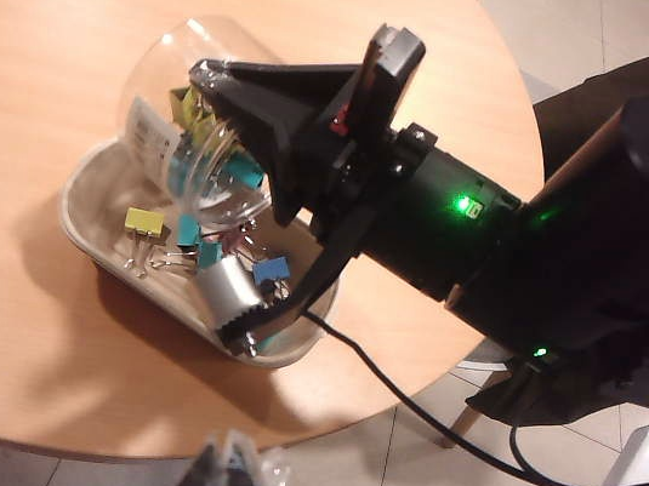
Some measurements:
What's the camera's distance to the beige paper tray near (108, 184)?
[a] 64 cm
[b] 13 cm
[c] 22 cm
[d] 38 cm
d
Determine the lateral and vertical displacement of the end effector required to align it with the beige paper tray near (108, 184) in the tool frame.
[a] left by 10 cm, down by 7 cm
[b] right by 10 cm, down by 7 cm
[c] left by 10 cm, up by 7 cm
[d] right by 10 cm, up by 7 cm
a
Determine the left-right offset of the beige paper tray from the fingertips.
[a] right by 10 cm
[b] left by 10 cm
b
